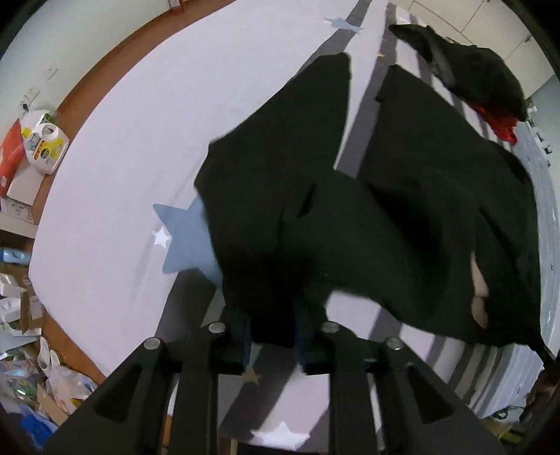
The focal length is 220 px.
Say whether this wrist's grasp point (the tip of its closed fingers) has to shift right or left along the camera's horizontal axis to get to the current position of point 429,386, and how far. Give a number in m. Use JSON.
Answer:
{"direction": "right", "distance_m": 0.051}

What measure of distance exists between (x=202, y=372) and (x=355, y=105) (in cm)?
31.2

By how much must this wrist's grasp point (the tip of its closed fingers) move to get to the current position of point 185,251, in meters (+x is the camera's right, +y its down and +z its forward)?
(-0.089, -0.015, 0.062)

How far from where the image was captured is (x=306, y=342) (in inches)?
2.97

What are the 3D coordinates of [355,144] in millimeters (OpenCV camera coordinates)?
(86, -97, 217)

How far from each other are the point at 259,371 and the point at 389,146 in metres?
0.275

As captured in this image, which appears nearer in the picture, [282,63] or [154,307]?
[154,307]

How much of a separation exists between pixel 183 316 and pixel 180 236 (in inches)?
3.06

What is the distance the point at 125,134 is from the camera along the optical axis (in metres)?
0.208

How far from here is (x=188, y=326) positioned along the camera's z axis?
0.589 feet

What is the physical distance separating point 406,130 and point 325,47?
8.98 inches

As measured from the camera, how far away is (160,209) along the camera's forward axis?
0.197 meters

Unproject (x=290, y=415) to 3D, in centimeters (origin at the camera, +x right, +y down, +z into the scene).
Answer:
(1.3, 20.3, 17.4)

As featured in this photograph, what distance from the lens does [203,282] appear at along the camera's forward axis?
18.9 centimetres

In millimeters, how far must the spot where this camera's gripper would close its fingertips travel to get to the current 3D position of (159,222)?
143

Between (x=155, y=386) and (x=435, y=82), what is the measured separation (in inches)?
25.03

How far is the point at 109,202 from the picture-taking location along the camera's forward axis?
191mm

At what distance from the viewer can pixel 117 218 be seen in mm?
189

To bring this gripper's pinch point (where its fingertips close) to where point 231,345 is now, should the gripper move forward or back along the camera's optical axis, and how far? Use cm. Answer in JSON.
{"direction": "back", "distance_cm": 5.5}

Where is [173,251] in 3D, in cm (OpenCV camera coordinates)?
(-10.1, 2.0, 19.2)

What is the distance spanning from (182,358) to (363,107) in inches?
12.38

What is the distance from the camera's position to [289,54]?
0.867ft

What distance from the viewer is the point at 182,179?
0.206 m
